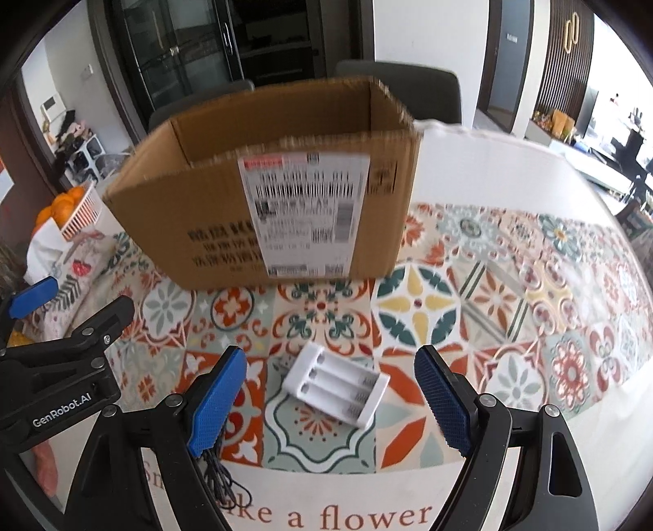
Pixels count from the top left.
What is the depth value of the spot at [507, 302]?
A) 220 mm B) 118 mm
A
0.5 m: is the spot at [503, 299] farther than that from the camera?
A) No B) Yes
A
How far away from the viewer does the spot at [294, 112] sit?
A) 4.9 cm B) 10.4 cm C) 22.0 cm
C
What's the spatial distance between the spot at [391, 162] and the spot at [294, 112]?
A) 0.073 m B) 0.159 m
B
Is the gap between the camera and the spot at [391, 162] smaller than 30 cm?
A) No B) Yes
B
